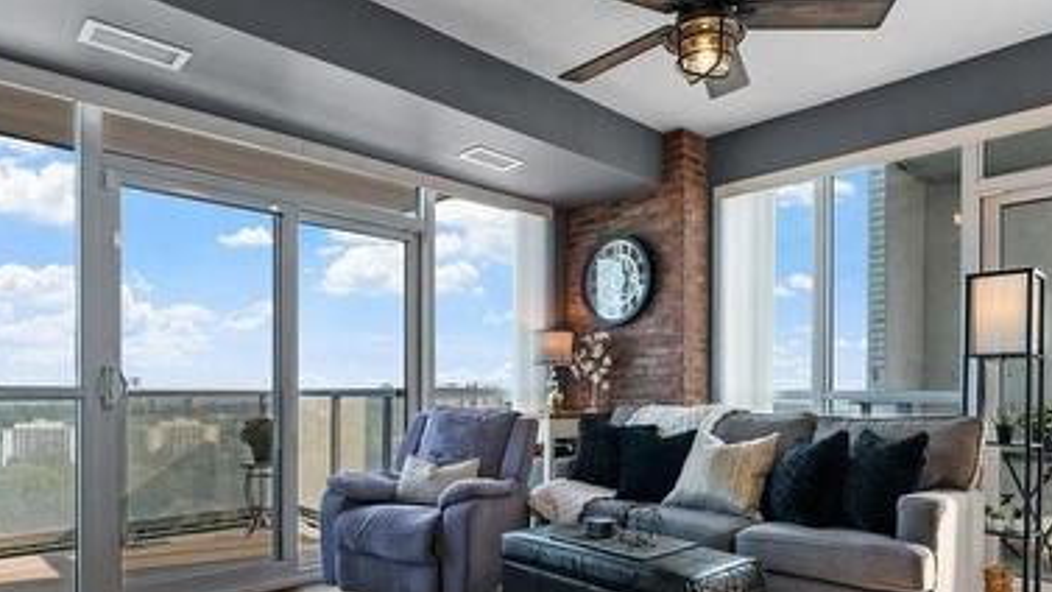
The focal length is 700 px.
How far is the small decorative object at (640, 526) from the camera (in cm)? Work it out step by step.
Opposite edges: (638, 504), (638, 548)
Actual span: about 20.3 cm
Span in the image = 548 - 504 = 44 px
Distance = focal length * actual span / span in the image = 700 * 20.3 / 44 = 323.0 cm
